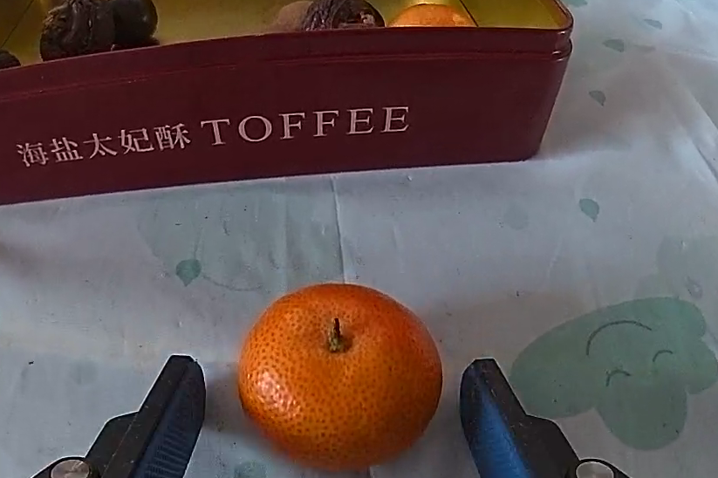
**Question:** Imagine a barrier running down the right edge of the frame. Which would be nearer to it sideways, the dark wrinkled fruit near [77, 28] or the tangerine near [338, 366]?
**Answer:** the tangerine

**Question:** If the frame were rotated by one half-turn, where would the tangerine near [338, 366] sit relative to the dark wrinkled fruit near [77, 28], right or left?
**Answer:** left

